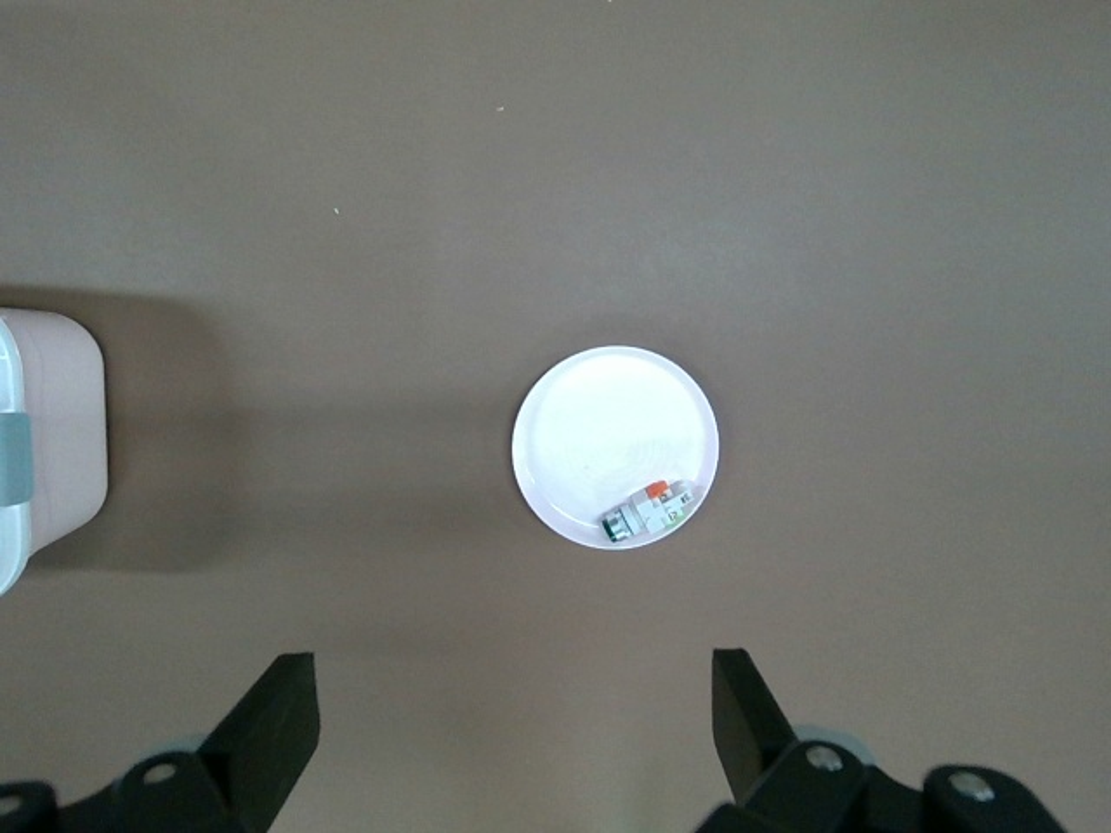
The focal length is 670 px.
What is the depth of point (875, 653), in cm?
64.8
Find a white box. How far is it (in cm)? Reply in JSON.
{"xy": [52, 363], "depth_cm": 52.0}
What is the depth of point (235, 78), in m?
0.570
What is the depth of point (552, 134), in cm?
57.7
